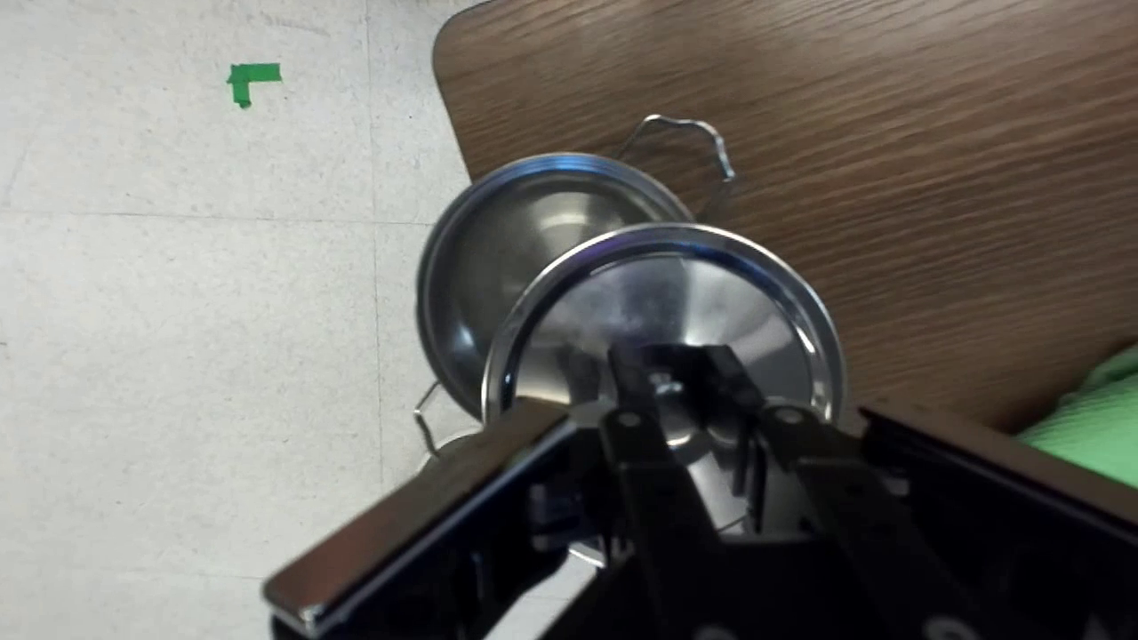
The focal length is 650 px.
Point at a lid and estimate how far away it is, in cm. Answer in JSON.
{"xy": [665, 283], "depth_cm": 18.7}
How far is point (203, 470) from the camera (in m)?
1.077
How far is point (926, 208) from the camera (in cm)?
22.9
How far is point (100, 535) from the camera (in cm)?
111.6
